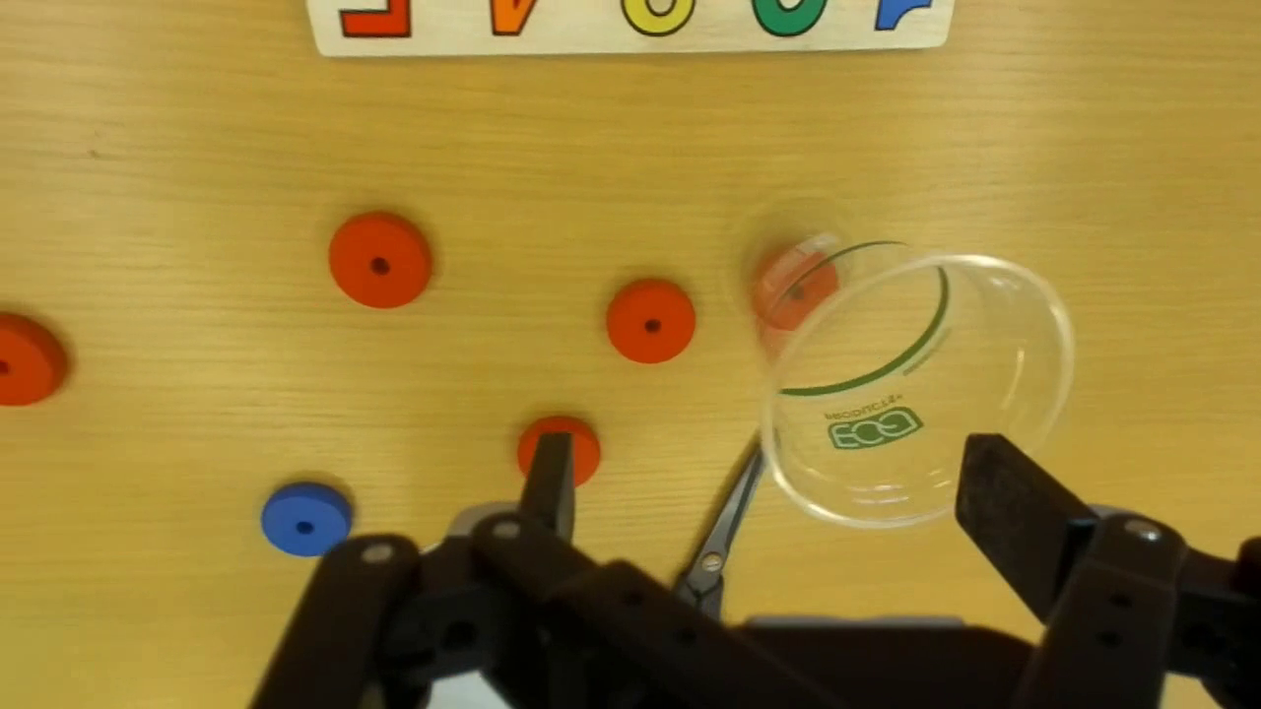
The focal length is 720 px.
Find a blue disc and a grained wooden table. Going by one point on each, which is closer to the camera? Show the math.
Blue disc: at (310, 514), depth ≈ 32.6 cm
Grained wooden table: at (149, 176), depth ≈ 25.6 cm
Depths: 25.6 < 32.6
Closer: grained wooden table
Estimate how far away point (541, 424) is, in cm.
32.6
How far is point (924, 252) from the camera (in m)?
0.309
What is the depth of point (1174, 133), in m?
0.300
